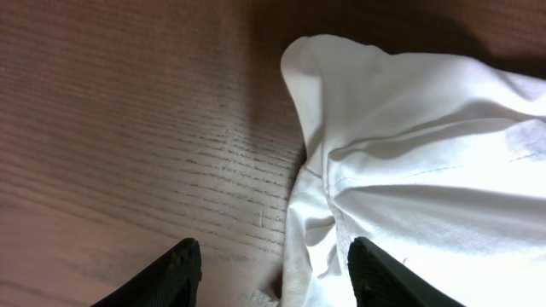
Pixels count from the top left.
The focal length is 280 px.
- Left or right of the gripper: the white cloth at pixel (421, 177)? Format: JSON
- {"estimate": "right"}
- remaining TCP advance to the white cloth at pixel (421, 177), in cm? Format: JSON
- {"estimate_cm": 4.3}
